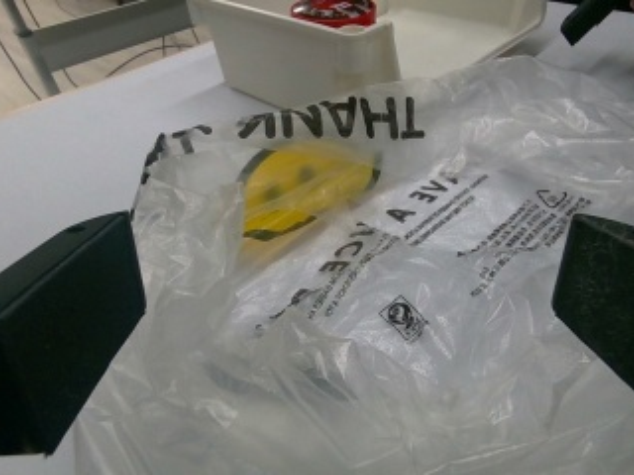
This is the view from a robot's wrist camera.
Q: When you look at this picture and think about how far things are from the camera, which would you say is nearer, the point at <545, 434> or the point at <203, 280>?
1: the point at <545, 434>
2: the point at <203, 280>
A: 1: the point at <545, 434>
Q: Identify whichever of the point at <246, 412> and the point at <577, 268> lies farther from the camera.
1: the point at <577, 268>
2: the point at <246, 412>
A: 2: the point at <246, 412>
Q: Along the camera's viewing axis, how much farther is the point at <446, 26> than the point at <351, 151>?
1: 121 millimetres
2: 226 millimetres
3: 421 millimetres
A: 2: 226 millimetres
Q: Please estimate how far the point at <84, 183> lies from the point at <203, 280>.
1: 309 millimetres
2: 206 millimetres
3: 463 millimetres
4: 138 millimetres
A: 2: 206 millimetres
Q: Quick one: depth of the point at <84, 183>?
1: 96 millimetres
2: 307 millimetres
3: 172 millimetres
A: 2: 307 millimetres
Q: How much distance lies between the point at <246, 412> and the point at <351, 151>, point to point?
1: 331 millimetres
2: 164 millimetres
3: 669 millimetres
A: 2: 164 millimetres
Q: So how far is the point at <446, 26> from the point at <545, 434>?
1: 730 millimetres
2: 475 millimetres
A: 2: 475 millimetres
